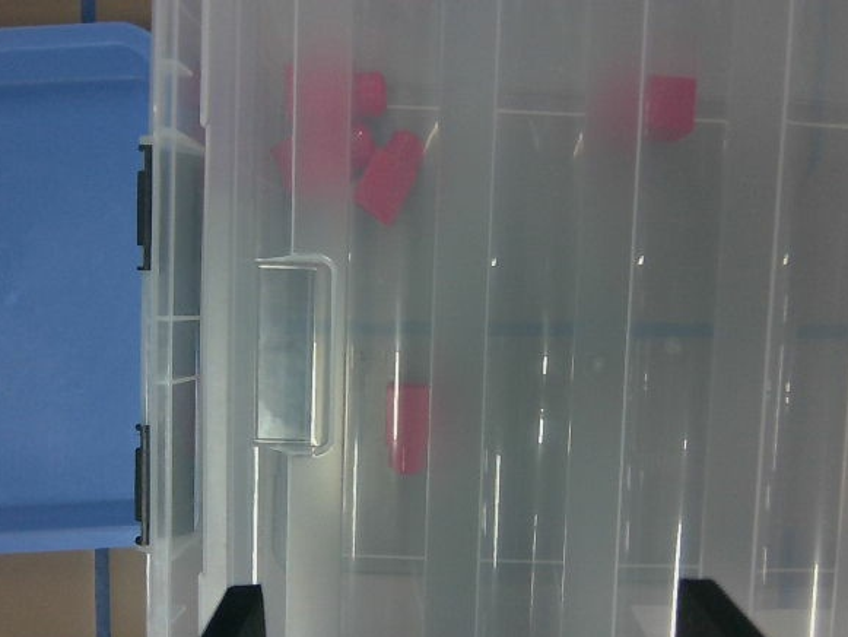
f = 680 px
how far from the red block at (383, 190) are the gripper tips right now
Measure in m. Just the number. 0.193
